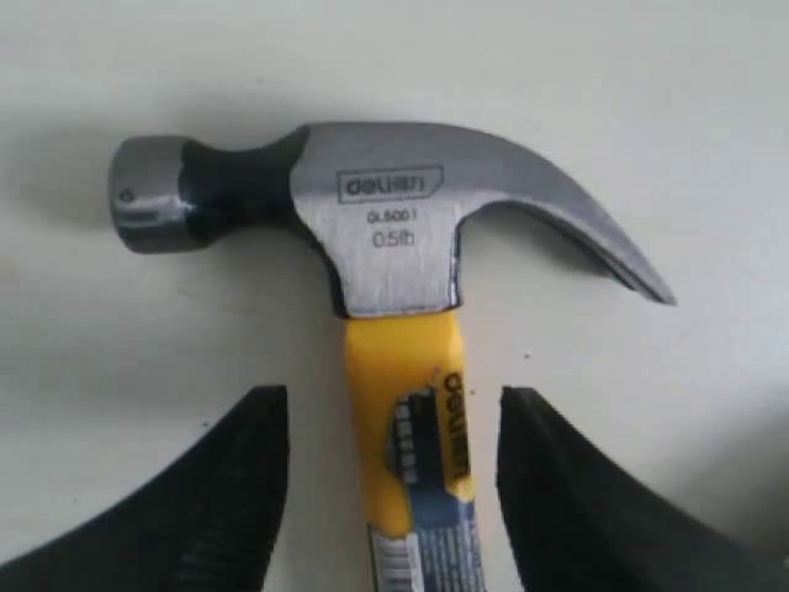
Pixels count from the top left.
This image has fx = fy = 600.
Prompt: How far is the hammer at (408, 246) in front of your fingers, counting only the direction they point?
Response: Roughly 0.6 cm

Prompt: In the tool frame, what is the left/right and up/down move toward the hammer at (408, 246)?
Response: 0.1 cm right, 3.6 cm up

